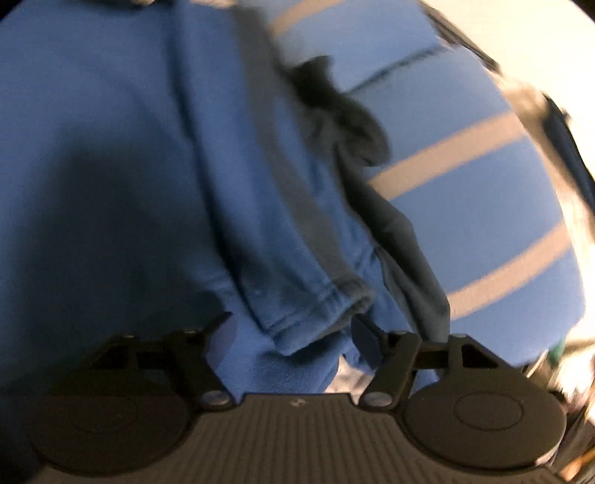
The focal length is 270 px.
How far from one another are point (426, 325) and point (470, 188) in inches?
8.60

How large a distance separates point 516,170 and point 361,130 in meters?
0.261

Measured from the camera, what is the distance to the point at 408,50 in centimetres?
37.3

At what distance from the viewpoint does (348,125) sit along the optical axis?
380 millimetres

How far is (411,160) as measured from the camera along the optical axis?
392 mm

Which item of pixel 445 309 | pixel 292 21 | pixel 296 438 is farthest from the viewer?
pixel 292 21

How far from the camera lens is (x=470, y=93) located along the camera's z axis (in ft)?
1.123

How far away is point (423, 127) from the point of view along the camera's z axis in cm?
37.8

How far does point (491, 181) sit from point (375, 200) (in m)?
0.204

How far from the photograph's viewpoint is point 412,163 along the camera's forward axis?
391mm

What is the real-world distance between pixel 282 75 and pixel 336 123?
12.5cm

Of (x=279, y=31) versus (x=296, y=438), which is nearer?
(x=296, y=438)

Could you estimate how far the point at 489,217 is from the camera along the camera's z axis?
13.72 inches

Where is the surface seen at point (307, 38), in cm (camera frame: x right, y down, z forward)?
(2.3, -40.3, 40.9)

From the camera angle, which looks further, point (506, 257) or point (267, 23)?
point (267, 23)

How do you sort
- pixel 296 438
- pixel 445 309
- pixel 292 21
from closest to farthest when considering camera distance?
1. pixel 296 438
2. pixel 445 309
3. pixel 292 21

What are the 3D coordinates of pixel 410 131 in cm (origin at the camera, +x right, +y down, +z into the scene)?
(18.3, -19.4, 38.7)

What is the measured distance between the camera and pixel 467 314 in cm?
38.0

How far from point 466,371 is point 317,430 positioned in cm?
4.5

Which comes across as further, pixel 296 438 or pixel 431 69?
pixel 431 69

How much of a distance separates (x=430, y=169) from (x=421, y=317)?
223 millimetres

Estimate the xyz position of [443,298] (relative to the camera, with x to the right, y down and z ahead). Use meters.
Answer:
(0.189, 0.058, 0.319)

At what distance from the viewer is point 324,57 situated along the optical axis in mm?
348
